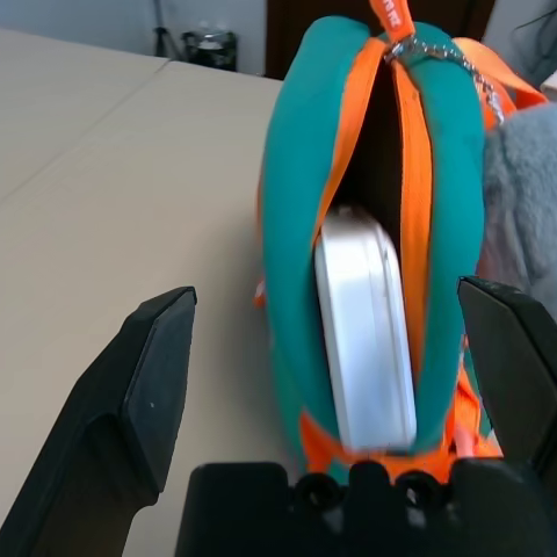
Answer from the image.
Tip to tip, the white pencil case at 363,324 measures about 96 mm.
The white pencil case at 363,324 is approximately 29 mm in width.
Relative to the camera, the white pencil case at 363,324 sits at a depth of 163 mm.
